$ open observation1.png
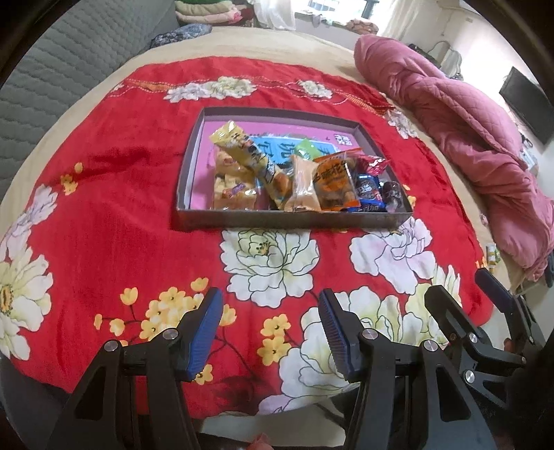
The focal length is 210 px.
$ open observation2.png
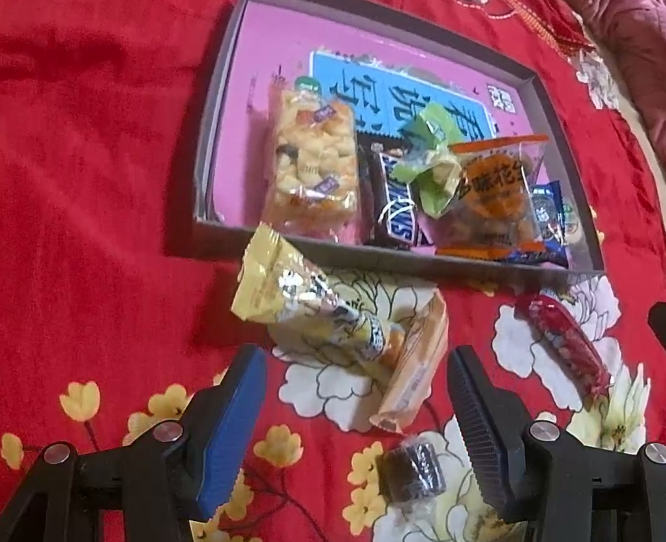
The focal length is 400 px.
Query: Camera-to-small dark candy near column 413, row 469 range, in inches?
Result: It's roughly 7.1 inches from the lens.
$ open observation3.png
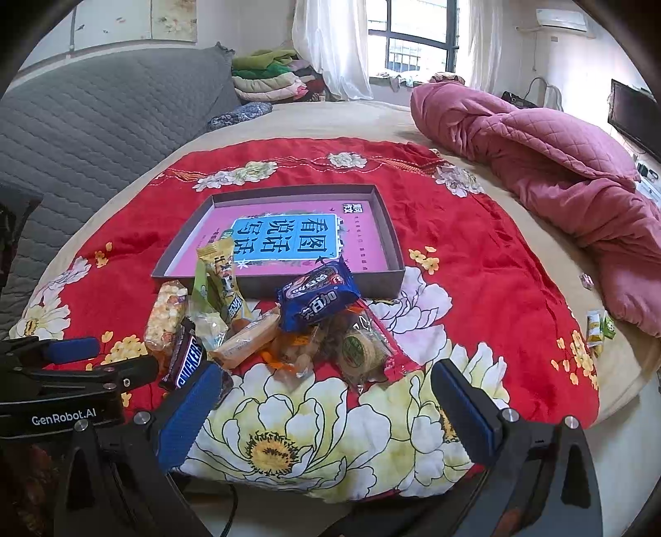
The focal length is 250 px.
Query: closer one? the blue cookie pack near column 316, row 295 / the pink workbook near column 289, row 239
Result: the blue cookie pack
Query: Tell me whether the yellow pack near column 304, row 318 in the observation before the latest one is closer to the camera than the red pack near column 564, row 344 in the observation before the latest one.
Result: yes
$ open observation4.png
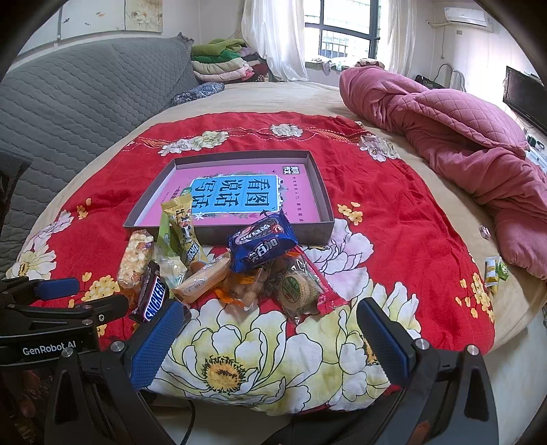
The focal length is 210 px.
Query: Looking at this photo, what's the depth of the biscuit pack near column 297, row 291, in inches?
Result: It's about 7.5 inches away.
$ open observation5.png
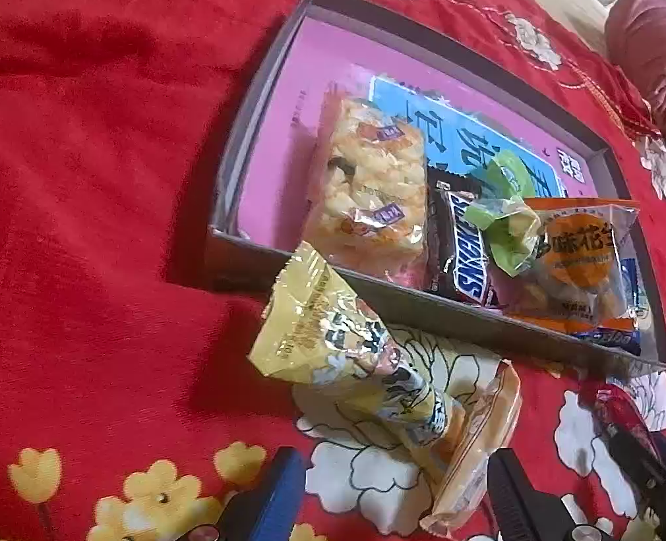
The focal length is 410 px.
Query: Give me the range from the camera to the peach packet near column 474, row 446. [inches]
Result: Its depth is about 5.5 inches.
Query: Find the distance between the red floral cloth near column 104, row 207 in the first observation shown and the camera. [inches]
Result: About 7.9 inches.
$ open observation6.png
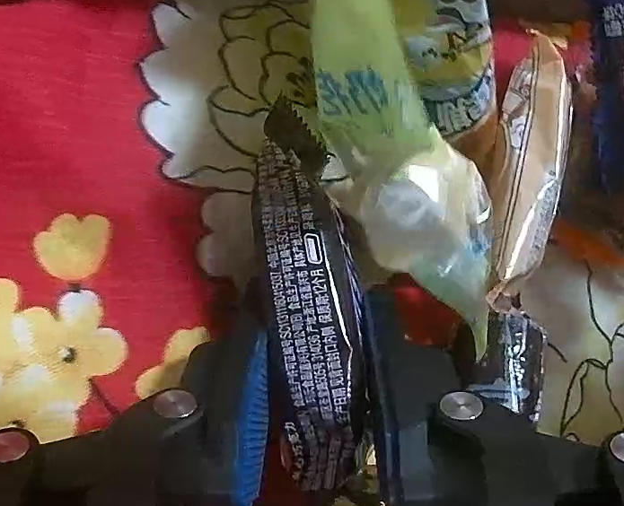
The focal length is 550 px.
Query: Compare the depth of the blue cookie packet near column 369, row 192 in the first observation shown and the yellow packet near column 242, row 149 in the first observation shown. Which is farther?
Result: I think the blue cookie packet.
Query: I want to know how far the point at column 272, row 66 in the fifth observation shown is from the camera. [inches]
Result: About 7.8 inches from the camera.
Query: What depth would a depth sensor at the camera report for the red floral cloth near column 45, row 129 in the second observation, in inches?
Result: Looks like 7.0 inches.
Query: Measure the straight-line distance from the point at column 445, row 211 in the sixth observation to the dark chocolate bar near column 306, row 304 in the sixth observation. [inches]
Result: I'd say 1.3 inches.
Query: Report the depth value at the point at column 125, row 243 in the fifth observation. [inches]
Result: Depth: 5.6 inches.
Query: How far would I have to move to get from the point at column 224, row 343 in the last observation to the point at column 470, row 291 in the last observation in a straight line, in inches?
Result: Around 2.1 inches, point to point.
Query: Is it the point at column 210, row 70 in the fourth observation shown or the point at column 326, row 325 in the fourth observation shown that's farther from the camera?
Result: The point at column 210, row 70 in the fourth observation shown is farther.
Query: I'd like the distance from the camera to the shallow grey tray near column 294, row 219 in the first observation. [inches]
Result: Roughly 9.0 inches from the viewpoint.
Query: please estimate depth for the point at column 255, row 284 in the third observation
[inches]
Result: Maybe 10.3 inches.
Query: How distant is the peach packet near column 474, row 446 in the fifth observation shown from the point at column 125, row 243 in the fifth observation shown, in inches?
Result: Looks like 6.2 inches.
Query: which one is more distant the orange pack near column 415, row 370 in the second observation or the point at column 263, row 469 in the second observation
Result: The orange pack near column 415, row 370 in the second observation is the more distant one.
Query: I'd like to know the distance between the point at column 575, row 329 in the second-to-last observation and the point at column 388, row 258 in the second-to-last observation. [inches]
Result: The distance is about 4.1 inches.
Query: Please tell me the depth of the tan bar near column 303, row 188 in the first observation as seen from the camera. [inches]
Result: Depth: 8.3 inches.
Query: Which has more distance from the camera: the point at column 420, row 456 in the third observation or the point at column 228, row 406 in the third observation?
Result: It's the point at column 228, row 406 in the third observation.
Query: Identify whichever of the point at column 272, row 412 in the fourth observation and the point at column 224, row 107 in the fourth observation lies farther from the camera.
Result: The point at column 224, row 107 in the fourth observation lies farther out.
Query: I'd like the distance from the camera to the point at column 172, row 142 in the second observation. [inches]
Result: I'd say 8.2 inches.
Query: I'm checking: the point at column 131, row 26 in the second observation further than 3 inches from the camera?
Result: yes
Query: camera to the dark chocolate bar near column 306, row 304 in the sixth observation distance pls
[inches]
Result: About 4.1 inches.
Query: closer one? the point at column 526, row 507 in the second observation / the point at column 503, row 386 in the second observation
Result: The closer one is the point at column 526, row 507 in the second observation.
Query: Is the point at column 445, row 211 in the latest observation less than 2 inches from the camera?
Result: no
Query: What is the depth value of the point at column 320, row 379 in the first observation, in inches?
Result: It's roughly 6.4 inches from the lens.
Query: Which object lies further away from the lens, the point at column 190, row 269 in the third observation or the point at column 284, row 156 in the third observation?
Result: That would be the point at column 284, row 156 in the third observation.
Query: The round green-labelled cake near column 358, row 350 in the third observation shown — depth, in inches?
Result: The camera is 7.6 inches from the round green-labelled cake near column 358, row 350 in the third observation shown.
